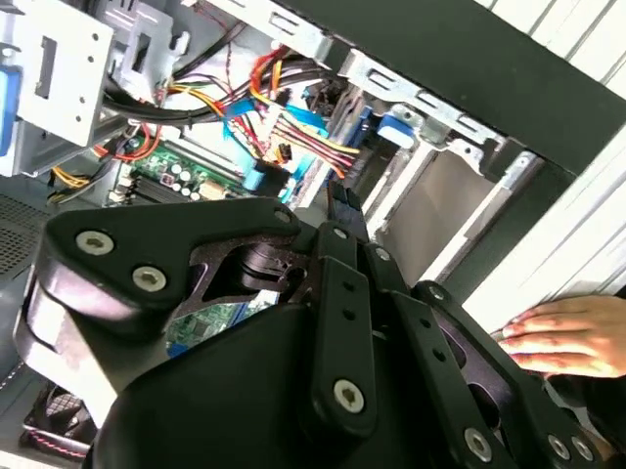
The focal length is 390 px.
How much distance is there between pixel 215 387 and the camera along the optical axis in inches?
2.49

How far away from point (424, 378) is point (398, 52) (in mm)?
132

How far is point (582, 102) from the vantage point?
16.4cm

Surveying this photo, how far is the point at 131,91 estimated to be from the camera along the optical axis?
281 millimetres

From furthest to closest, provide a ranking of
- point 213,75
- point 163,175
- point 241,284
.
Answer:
point 163,175 → point 213,75 → point 241,284

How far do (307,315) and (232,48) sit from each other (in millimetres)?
287

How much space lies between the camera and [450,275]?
0.684ft

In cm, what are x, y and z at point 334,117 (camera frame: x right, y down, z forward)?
(1.6, -8.1, 27.3)

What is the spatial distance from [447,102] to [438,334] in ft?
0.386

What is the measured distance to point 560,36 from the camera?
307 millimetres

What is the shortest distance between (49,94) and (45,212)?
0.662 feet

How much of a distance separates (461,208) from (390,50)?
0.128 meters

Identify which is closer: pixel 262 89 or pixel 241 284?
pixel 241 284

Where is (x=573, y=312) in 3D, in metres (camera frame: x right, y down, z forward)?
(0.269, 0.082, 0.394)

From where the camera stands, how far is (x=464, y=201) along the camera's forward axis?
252 millimetres

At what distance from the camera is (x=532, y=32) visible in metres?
0.306

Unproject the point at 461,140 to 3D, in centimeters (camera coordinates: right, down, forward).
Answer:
(7.3, -4.5, 18.8)

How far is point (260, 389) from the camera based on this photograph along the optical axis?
67 mm

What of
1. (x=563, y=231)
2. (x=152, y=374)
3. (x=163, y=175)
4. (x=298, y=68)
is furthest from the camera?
(x=563, y=231)

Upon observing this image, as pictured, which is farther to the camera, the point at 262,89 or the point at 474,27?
the point at 262,89

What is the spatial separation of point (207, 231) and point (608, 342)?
44.0 centimetres

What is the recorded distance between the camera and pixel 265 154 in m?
0.289

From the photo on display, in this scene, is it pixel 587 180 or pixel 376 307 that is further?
pixel 587 180
